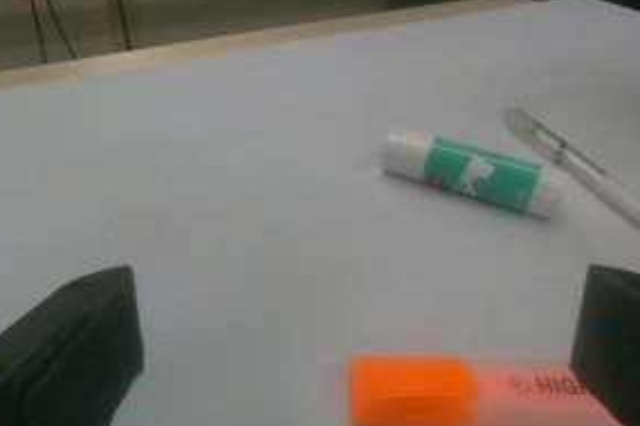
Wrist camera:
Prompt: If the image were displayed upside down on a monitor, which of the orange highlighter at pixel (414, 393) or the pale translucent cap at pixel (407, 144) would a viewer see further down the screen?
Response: the pale translucent cap

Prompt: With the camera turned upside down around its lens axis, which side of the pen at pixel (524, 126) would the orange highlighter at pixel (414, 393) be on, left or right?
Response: right

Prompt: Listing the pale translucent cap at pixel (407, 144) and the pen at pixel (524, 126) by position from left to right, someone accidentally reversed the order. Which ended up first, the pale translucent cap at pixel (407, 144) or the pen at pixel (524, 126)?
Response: the pen

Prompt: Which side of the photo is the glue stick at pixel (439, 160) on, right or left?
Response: right

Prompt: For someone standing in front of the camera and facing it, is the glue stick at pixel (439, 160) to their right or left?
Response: left

